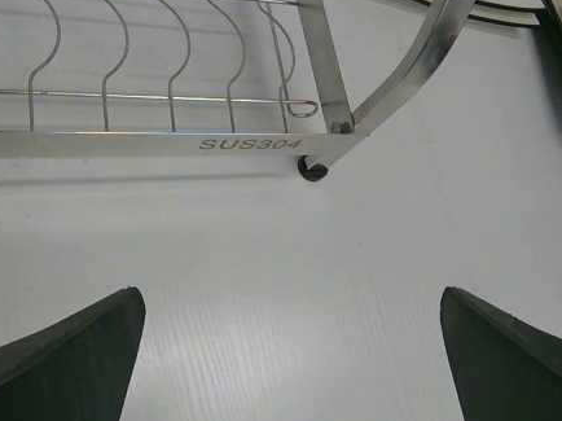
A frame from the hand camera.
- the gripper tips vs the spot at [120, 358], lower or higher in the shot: higher
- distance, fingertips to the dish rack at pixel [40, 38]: 28.5cm
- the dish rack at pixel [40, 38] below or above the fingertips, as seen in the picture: above
